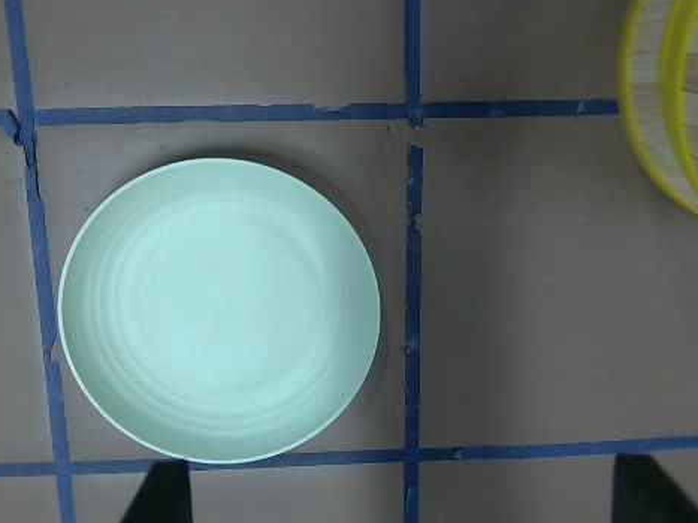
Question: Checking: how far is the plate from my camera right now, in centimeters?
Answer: 45.6

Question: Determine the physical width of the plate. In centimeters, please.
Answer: 20.0

